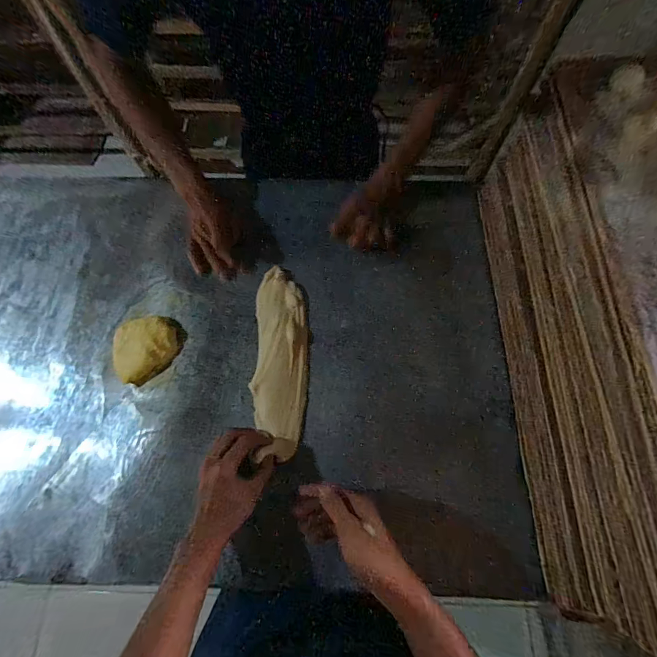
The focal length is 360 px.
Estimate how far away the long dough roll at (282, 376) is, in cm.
52.5
